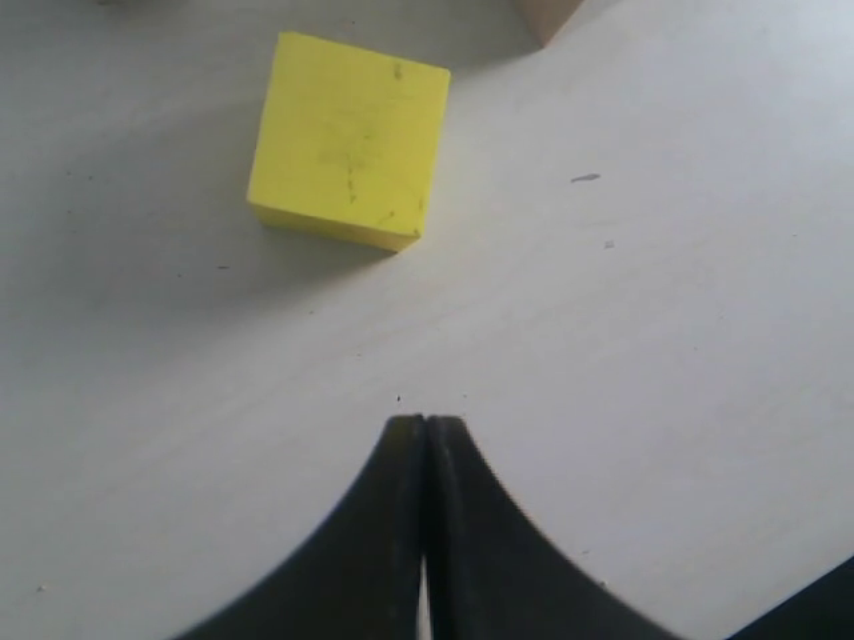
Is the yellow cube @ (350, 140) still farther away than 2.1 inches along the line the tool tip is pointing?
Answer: Yes
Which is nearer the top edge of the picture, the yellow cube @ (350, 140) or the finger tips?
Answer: The yellow cube @ (350, 140)
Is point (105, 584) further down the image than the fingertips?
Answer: Yes
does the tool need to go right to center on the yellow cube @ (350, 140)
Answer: No
